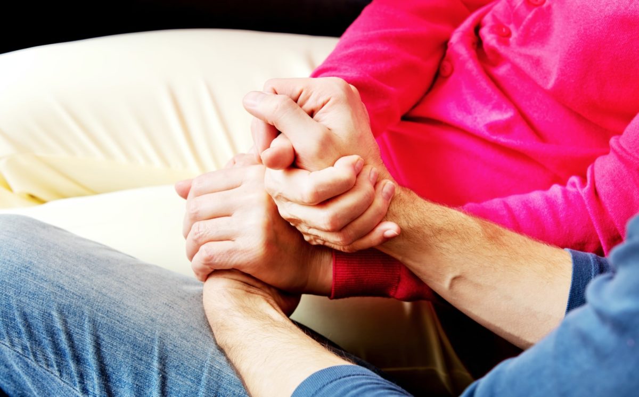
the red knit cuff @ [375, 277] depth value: 25 inches.
